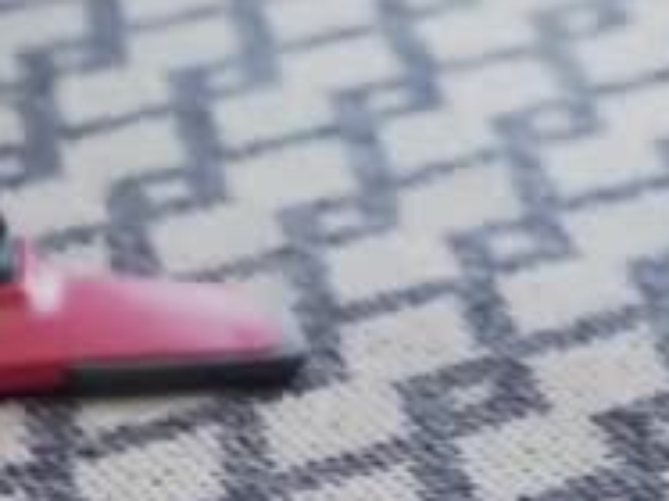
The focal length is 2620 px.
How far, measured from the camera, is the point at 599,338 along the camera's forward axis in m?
1.15

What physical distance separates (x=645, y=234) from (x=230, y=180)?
0.21 metres

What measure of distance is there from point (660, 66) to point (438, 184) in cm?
18

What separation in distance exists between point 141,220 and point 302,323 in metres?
0.13

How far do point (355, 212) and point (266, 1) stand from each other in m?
0.27

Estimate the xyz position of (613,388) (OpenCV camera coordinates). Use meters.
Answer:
(0.12, 0.06, 1.11)

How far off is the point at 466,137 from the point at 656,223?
5.2 inches

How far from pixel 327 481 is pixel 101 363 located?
0.11m

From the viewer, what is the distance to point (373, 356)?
3.71 ft

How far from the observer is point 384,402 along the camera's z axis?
109 cm

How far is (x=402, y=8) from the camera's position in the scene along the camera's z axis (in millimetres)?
1486

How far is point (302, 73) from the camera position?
1407 millimetres

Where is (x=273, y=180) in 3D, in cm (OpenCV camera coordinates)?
(-3, -3, 129)

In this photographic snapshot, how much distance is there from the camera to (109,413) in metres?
1.08

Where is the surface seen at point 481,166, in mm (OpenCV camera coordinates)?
(73, -42, 1304)

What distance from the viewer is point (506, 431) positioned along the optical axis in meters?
1.07

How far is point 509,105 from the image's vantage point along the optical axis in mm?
1368

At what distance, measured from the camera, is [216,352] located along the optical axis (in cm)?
108
